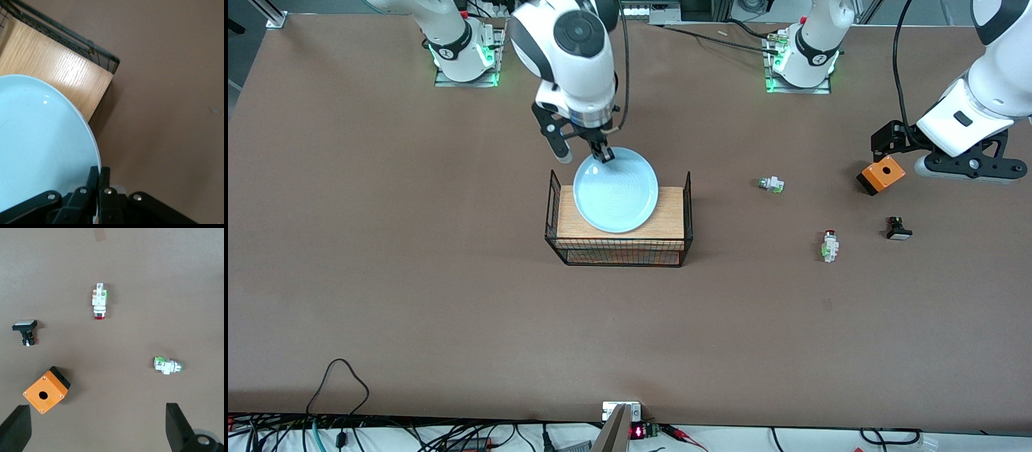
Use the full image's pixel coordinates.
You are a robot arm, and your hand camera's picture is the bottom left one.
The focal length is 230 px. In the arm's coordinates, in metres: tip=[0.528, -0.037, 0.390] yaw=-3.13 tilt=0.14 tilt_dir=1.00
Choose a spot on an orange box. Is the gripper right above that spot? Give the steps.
Orange box: at (46, 390)
Where the gripper would land: (122, 314)
Offset right in the picture ≈ -0.180 m
Offset up in the picture ≈ -0.169 m
Picture right, in the arm's axes = (cos(yaw), sin(yaw)) = (cos(-3.13), sin(-3.13)) = (-1.000, -0.012)
Picture up, in the arm's axes = (-sin(yaw), cos(yaw)) = (0.012, -1.000)
Move = offset right * picture right + offset up * picture up = -0.180 * (-1.000, -0.012) + (-0.169) * (0.012, -1.000) = (0.178, 0.171) m
Target = tip + move = (0.528, -0.037) + (0.178, 0.171) = (0.706, 0.134) m
Distance to move = sqrt(0.178^2 + 0.171^2) = 0.247 m
Lined up (within 0.02 m)? 0.247 >= 0.02, so no
